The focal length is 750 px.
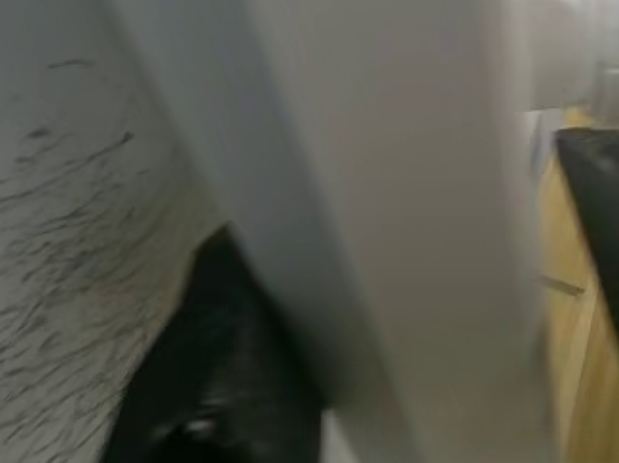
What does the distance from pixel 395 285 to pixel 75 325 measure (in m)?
0.051

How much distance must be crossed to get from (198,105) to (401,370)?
0.034 metres

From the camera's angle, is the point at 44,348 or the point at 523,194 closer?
the point at 523,194

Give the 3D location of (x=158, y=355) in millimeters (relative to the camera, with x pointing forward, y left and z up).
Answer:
(71, 14, -11)

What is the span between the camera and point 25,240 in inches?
3.52

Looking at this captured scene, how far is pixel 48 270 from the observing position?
3.71 inches

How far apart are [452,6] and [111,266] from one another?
0.063 meters

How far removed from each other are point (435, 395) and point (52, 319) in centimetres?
4.9

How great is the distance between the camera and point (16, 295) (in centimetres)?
9.2

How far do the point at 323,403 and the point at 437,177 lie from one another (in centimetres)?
3.6

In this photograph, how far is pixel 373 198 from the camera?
6.3cm

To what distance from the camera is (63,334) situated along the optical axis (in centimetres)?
10.1

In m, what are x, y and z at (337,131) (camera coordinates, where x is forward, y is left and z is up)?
(0.060, -0.002, 0.008)

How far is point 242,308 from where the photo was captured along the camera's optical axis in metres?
0.073

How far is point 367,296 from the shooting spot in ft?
0.229

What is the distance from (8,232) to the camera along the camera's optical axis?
0.286ft

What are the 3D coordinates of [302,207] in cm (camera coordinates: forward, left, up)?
(6.4, 0.0, 0.2)

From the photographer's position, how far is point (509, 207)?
65 mm

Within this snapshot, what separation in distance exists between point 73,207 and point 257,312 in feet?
0.107

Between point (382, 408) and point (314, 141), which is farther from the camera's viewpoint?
point (382, 408)
